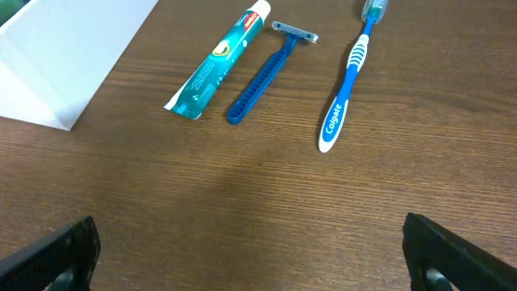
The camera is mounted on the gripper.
Relative to the camera, the teal toothpaste tube at (188, 103) sits at a depth of 25 cm.
With respect to the gripper tips, the lateral displacement of the teal toothpaste tube at (188, 103) is 5 cm to the left.
